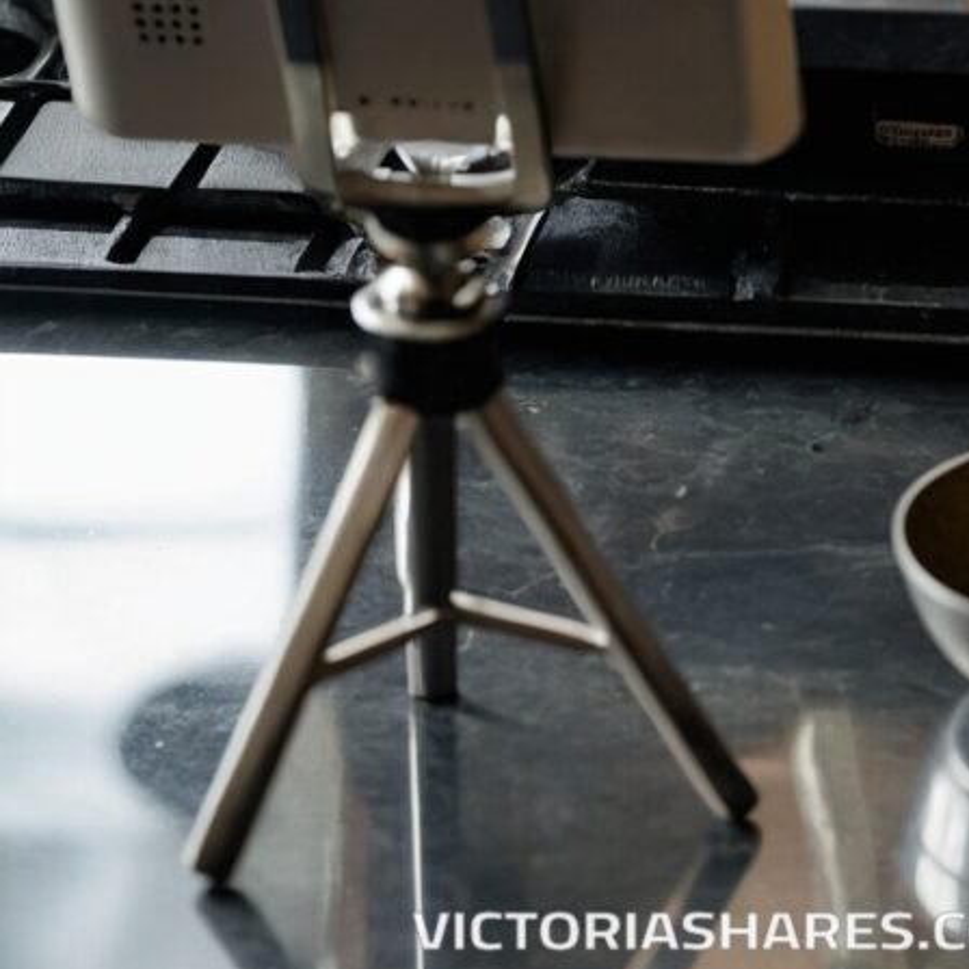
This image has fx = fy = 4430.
> What is the distance between the camera and the tripod at pixel (418, 459)?
approx. 36.4 inches
